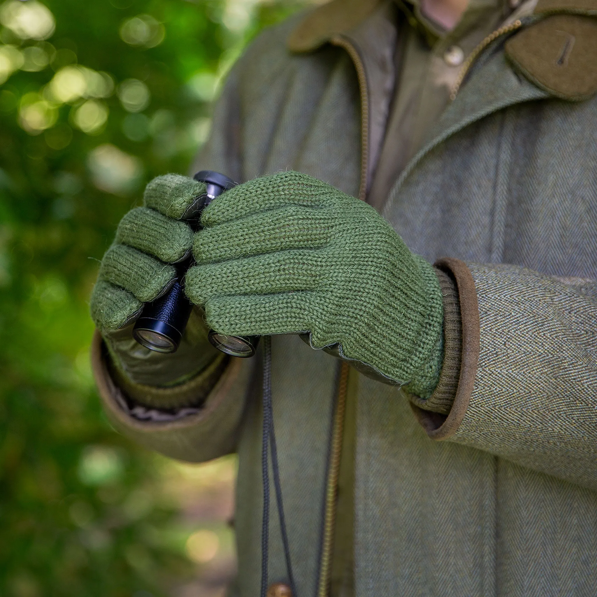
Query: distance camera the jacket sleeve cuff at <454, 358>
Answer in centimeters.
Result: Somewhere near 55.6 centimeters.
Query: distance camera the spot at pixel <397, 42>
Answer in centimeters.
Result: Somewhere near 72.6 centimeters.
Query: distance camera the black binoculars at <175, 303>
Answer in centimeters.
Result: Somewhere near 54.2 centimeters.
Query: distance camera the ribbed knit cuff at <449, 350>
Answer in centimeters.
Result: Somewhere near 55.7 centimeters.
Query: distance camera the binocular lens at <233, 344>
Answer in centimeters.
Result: Somewhere near 53.7 centimeters.
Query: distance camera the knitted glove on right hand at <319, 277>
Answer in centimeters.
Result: Somewhere near 52.7 centimeters.
